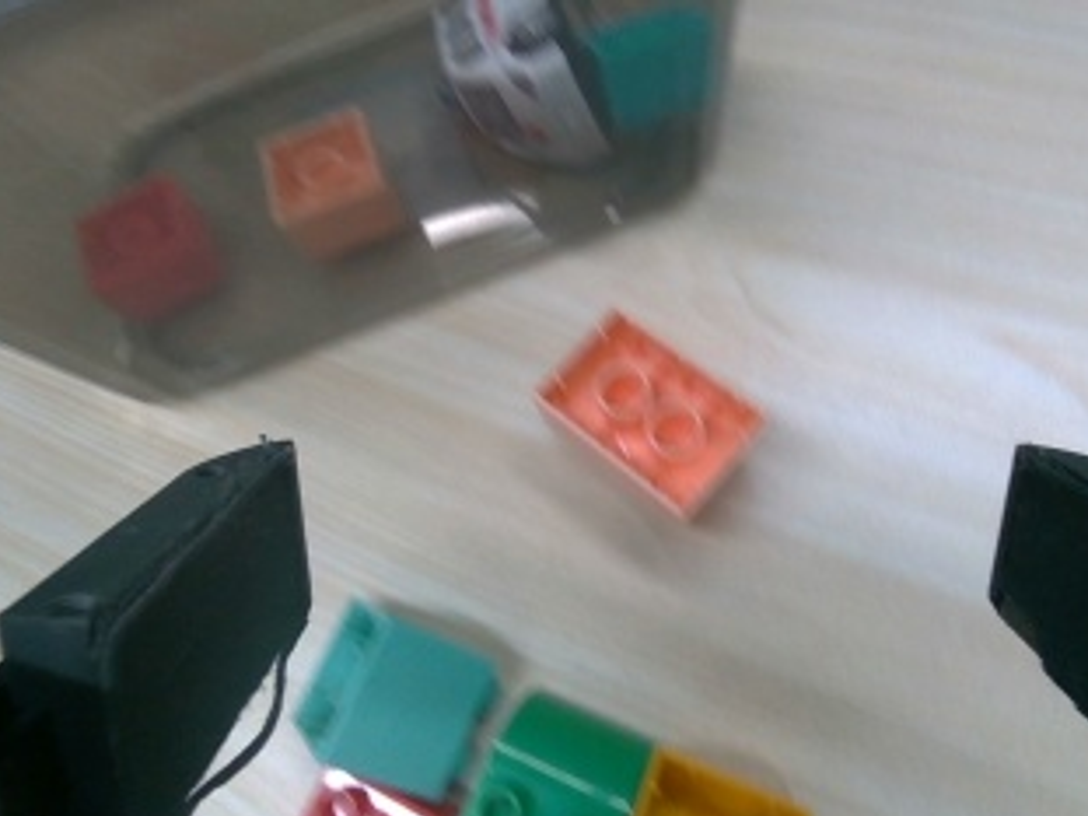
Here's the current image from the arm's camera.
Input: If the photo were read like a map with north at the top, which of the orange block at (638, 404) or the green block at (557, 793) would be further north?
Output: The orange block.
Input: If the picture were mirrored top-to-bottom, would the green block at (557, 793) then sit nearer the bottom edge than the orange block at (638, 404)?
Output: No.
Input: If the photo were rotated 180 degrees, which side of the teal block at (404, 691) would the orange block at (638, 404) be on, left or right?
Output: Left.
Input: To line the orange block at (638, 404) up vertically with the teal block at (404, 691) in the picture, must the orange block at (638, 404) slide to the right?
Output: No.
